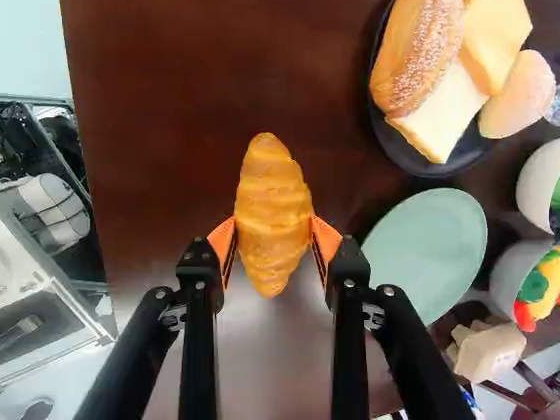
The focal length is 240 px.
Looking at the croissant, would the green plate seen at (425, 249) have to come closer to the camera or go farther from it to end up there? Closer
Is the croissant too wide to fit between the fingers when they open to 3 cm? Yep
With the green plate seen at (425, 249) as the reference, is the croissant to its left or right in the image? Left
